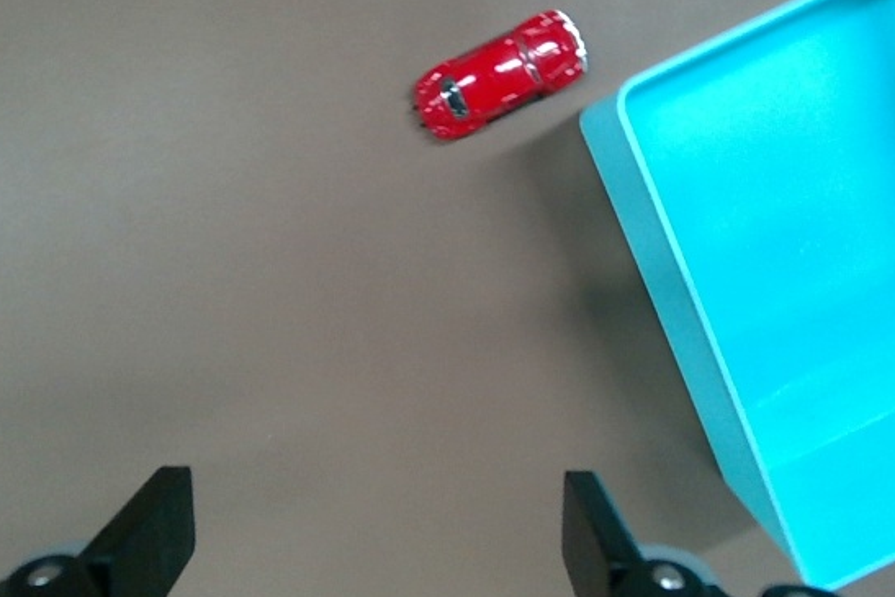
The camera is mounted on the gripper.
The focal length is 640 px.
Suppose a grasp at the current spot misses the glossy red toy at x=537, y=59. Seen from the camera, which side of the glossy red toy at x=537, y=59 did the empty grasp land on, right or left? left
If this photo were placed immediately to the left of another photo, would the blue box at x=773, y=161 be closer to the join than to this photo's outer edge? yes
